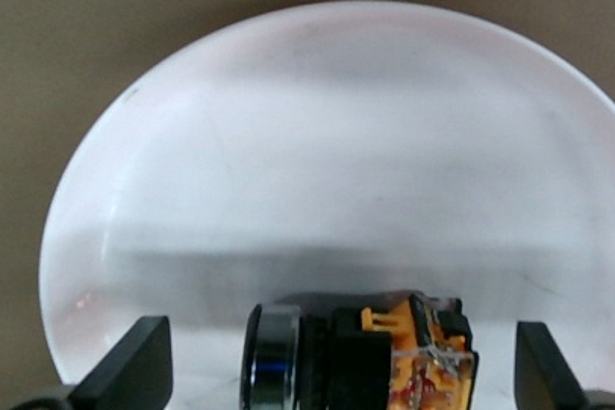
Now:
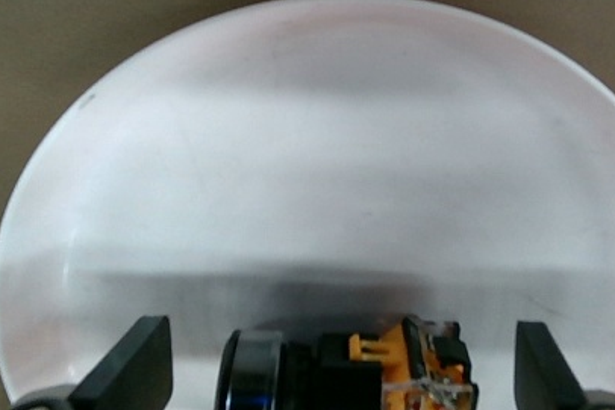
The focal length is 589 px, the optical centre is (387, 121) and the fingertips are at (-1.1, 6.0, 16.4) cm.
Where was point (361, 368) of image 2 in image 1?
[373, 337]
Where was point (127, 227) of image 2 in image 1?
[160, 210]
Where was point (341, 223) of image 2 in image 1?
[354, 206]
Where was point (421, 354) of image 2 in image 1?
[427, 326]
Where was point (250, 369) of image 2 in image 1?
[272, 339]
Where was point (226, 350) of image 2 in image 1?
[250, 321]
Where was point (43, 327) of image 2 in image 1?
[83, 301]
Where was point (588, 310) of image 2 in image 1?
[579, 287]
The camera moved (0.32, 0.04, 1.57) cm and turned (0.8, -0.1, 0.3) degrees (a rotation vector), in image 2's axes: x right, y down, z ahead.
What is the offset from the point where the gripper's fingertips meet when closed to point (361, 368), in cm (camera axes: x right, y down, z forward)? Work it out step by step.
Same point in image 1: (373, 337)
Lens distortion: small
With the camera's turn undone = (373, 337) rotated by (-0.8, 0.1, -0.3) degrees = (375, 346)
Disparity in y = 346 − 368 = -22 px
Pixels from centre = 346 − 121 = 225 px
Depth = (focal length × move down − pixels from centre × move ahead) / disparity = (589 × 0.04 − 225 × 1.57) / (-22) = (23.56 − 353.25) / (-22) = -329.69 / (-22) = 15.0 cm
Right of the camera = (x − centre x) × depth / focal length = (361 − 387) × 15.0 / 589 = -0.7 cm
Down from the camera = (y − centre y) × depth / focal length = (368 − 121) × 15.0 / 589 = 6.3 cm
Offset = (right, down, depth) − fingertips = (-0.7, 6.3, 15.0) − (-1.1, 6.0, 16.4) = (0.4, 0.3, -1.4) cm
Is that point where the fingertips would close? yes
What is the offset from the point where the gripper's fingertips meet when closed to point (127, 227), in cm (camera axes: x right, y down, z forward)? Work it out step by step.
Same point in image 1: (160, 210)
Lens distortion: small
With the camera's turn undone = (160, 210) rotated by (-0.8, 0.1, -0.3) degrees = (161, 220)
Disparity in x = 161 − 127 = 34 px
Pixels from centre = 161 − 387 = -226 px
Depth = (focal length × move right − pixels from centre × move ahead) / disparity = (589 × 0.32 − (-226) × 1.57) / 34 = (188.48 − (-354.82)) / 34 = 543.3 / 34 = 16.0 cm
Right of the camera = (x − centre x) × depth / focal length = (127 − 387) × 16.0 / 589 = -7.1 cm
Down from the camera = (y − centre y) × depth / focal length = (227 − 121) × 16.0 / 589 = 2.9 cm
Offset = (right, down, depth) − fingertips = (-7.1, 2.9, 16.0) − (-1.1, 6.0, 16.4) = (-6.0, -3.1, -0.4) cm
Is that point where the fingertips would close? no
